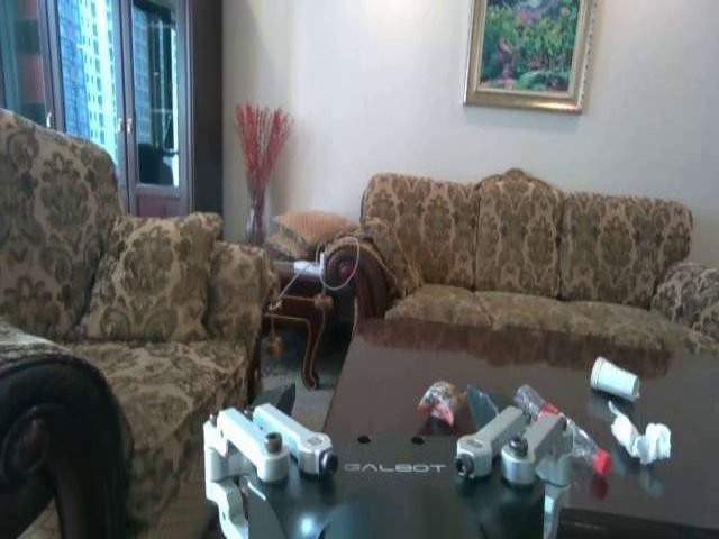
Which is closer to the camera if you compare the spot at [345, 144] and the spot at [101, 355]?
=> The spot at [101, 355] is nearer.
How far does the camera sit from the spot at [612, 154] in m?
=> It's 2.55 m away.
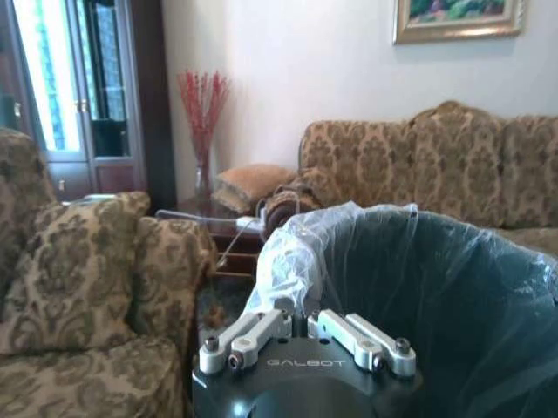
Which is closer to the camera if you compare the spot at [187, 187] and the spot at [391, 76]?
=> The spot at [391, 76] is nearer.
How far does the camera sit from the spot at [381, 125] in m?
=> It's 1.92 m away.
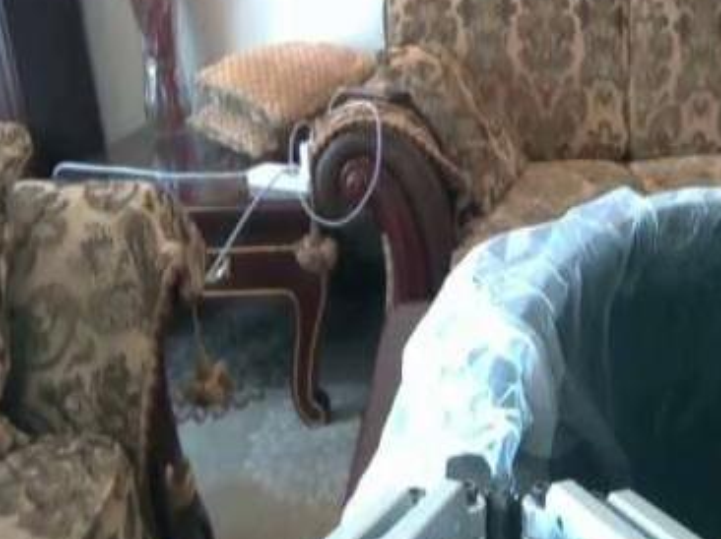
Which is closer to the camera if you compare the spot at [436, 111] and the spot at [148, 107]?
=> The spot at [436, 111] is nearer.
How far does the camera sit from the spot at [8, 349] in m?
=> It's 1.09 m away.
